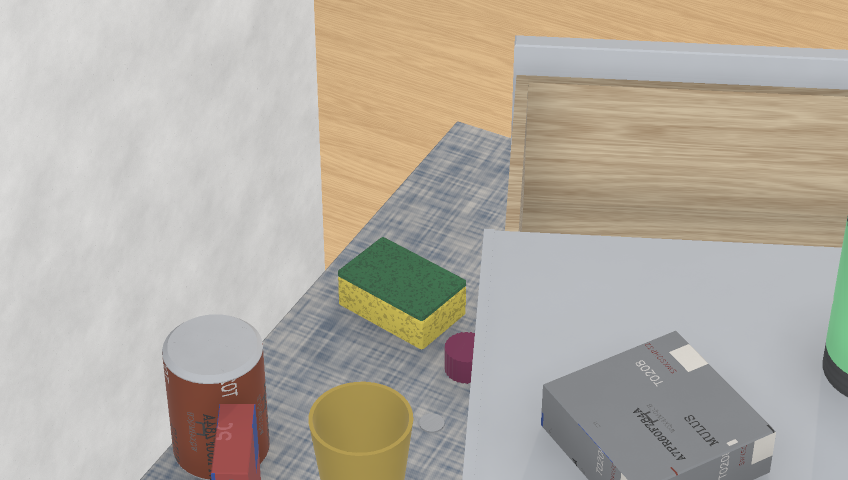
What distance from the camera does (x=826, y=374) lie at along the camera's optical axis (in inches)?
40.49

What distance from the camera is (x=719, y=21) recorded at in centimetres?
310.0

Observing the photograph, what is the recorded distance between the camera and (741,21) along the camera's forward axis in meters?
3.100

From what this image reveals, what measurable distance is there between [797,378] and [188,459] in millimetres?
611

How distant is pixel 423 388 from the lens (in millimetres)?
1595

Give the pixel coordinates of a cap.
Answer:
(459, 356)

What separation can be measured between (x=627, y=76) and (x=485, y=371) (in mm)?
321

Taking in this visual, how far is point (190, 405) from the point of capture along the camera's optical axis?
146.6 centimetres

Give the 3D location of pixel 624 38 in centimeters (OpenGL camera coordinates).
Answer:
(30.6, 30.8, -306.4)

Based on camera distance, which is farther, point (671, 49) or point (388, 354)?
point (388, 354)

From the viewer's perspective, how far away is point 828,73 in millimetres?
1272

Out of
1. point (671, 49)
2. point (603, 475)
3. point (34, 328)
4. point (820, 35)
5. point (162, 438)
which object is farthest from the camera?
point (820, 35)

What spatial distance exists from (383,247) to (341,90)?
51.59 inches

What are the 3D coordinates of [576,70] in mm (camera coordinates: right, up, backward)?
(98, 109, -1285)

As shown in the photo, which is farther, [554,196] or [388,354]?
[388,354]

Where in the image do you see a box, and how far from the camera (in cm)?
(656, 418), 96.5 cm

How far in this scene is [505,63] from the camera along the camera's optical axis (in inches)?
118.59

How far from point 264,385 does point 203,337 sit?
0.059 metres

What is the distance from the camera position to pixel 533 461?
0.984 m
